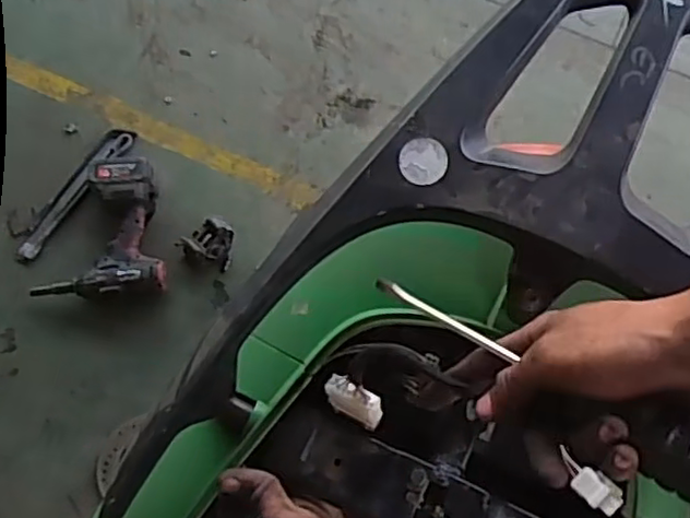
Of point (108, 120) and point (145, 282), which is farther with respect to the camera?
point (108, 120)

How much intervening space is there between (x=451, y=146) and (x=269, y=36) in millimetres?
1144

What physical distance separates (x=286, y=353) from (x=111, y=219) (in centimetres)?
90.4

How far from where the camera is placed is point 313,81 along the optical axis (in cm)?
147.4

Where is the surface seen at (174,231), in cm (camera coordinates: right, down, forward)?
(-33.2, -5.4, 138.2)

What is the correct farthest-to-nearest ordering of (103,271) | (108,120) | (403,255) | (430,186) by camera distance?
(108,120) → (103,271) → (403,255) → (430,186)

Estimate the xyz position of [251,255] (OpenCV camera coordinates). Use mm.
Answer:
(-178, -7, 1360)

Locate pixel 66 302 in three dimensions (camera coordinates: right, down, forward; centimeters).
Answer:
(-50.6, 7.8, 129.1)

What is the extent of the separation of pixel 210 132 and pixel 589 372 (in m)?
1.209

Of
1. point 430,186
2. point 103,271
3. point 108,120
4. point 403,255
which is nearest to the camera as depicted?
point 430,186

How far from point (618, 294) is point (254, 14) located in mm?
1266

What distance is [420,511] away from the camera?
488mm

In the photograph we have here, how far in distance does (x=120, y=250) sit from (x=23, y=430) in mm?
351

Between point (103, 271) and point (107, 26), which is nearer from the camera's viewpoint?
point (103, 271)

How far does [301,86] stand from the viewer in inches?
57.78

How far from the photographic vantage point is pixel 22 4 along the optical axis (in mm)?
1550

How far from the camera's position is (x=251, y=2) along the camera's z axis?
5.069 feet

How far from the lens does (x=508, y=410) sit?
389 mm

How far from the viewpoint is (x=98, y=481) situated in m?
1.193

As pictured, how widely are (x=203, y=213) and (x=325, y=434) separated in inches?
37.48

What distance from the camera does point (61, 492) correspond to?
1.179 meters

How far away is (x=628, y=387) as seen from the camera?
0.341 meters

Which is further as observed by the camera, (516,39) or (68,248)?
(68,248)
